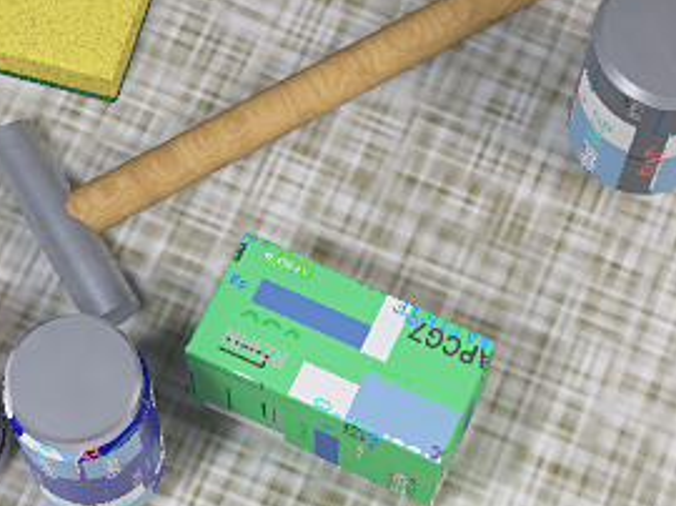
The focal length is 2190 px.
At what distance from the camera does the jar at 86,417 appear, in centimeters? Leave out the unit.
91.0

At what distance from the camera does the sponge at 38,11 appear, in centimeters? Leave out the unit.
109.0

At what distance from the camera does the surface at 91,296 appear, in centimeters? Leave out the unit.
104.3

At what distance from the camera does the can at 657,78 appear, in centimeters? Leave out the unit.
99.5

At what distance from the camera does the surface at 86,442 appear, in centimeters? Leave out the unit.
90.8

At what distance from the camera does the surface at 329,376 appear, in centimeters? Leave out the unit.
97.7

Report the point-to-point distance between the sponge at 38,11 and the jar at 86,417. [centimeters] Leave out the unit.
26.3

